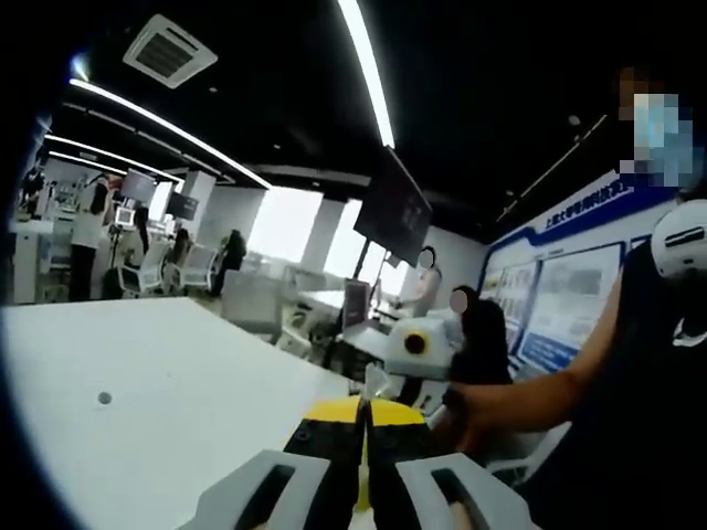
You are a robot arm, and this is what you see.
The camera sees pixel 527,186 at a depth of 2.38 m.
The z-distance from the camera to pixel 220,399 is 0.44 m.
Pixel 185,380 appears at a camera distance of 0.43 m.
